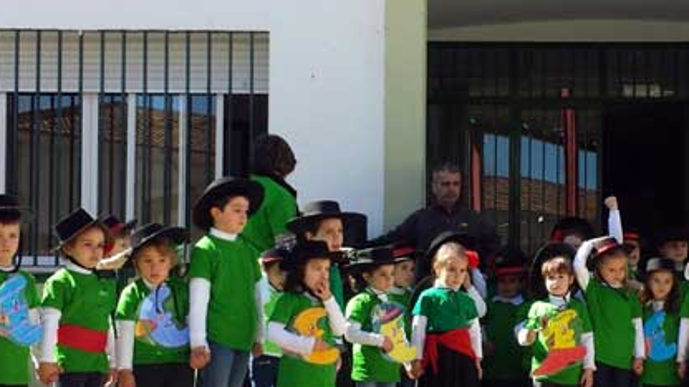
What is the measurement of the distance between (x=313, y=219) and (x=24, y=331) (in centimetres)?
192

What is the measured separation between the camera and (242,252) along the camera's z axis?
25.6 feet

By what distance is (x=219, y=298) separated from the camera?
7638 millimetres

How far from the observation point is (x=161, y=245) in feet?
24.9

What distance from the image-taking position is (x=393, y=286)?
8799mm

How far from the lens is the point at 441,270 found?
8490 millimetres

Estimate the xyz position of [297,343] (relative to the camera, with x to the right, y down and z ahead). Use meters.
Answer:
(-0.25, 0.82, 7.59)

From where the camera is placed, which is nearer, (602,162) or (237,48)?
(237,48)

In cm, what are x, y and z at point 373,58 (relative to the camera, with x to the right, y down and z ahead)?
(22, -100, 1038)

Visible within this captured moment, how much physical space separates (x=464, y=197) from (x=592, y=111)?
71.1 inches

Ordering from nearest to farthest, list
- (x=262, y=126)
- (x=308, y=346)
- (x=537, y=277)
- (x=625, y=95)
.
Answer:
(x=308, y=346) < (x=537, y=277) < (x=262, y=126) < (x=625, y=95)

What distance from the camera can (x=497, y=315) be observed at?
9.14 meters

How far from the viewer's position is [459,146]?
42.6 ft

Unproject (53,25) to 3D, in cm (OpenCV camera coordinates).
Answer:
(-215, -125, 1074)

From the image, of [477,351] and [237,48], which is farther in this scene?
[237,48]

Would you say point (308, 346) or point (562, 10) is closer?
point (308, 346)

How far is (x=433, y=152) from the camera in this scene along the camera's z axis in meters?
12.9

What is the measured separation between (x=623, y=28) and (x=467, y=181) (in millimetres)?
2132

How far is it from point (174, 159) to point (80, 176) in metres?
0.74

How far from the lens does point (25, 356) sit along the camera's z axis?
7147mm

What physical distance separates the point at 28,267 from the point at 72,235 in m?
3.61

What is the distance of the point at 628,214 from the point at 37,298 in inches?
303

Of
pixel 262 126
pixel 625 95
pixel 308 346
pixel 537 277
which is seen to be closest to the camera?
pixel 308 346
